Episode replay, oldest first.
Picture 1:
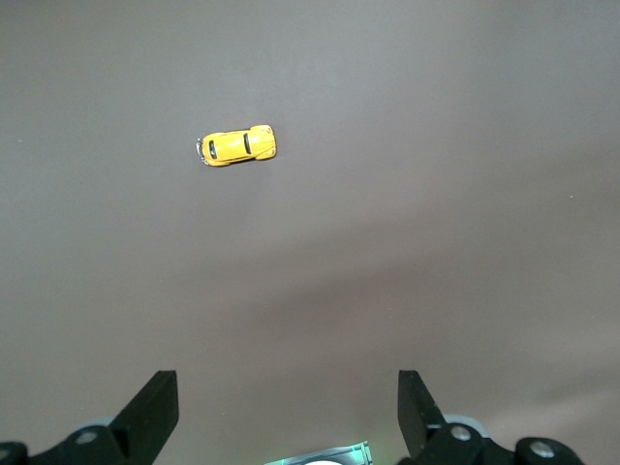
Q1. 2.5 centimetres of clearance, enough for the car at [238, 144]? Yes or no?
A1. no

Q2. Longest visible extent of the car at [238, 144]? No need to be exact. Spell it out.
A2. twelve centimetres

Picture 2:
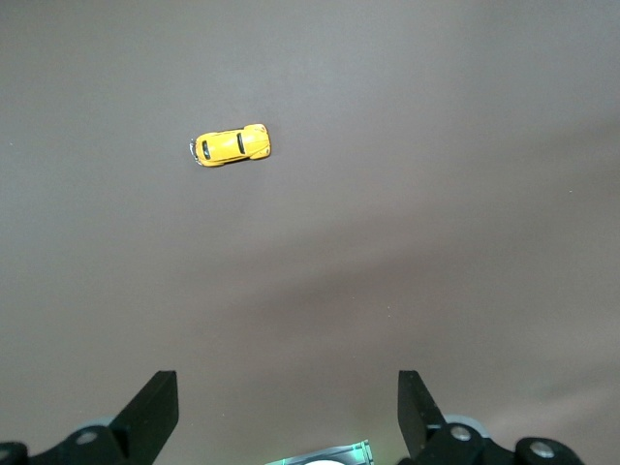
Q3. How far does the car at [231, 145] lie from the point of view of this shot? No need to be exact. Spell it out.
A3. fifty-two centimetres

